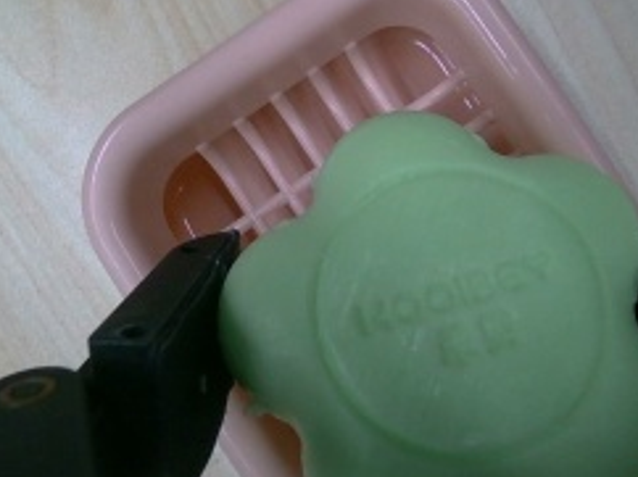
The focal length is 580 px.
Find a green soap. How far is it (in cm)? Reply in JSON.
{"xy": [433, 338], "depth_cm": 6.9}
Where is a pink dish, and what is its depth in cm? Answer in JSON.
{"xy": [394, 38], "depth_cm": 11.1}
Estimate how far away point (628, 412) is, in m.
0.071
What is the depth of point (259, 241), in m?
0.079
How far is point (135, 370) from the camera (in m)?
0.065
